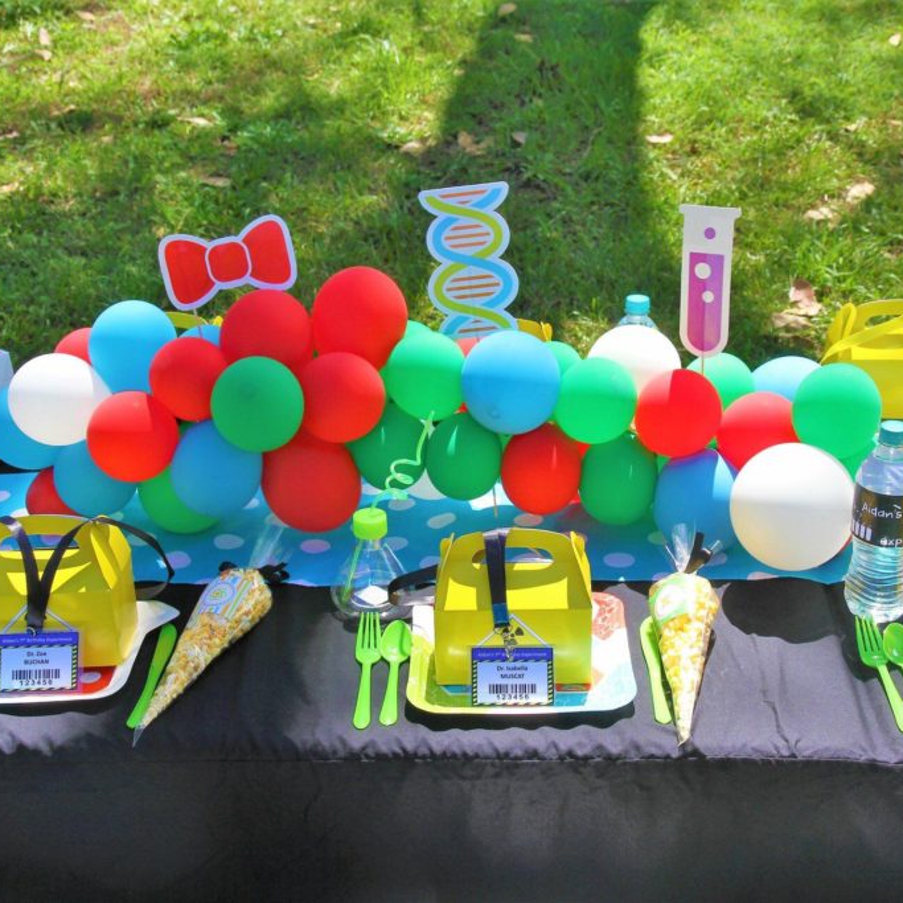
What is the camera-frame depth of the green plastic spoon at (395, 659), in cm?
211.3
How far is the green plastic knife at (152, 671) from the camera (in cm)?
210.4
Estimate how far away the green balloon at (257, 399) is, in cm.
229.3
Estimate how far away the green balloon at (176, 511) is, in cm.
247.3
